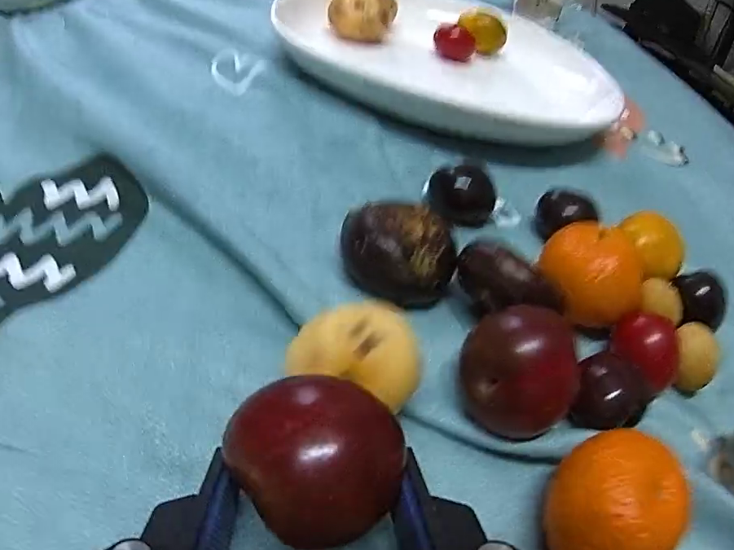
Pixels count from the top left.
Looking at the dark red plum, how wide is it?

0.036 m

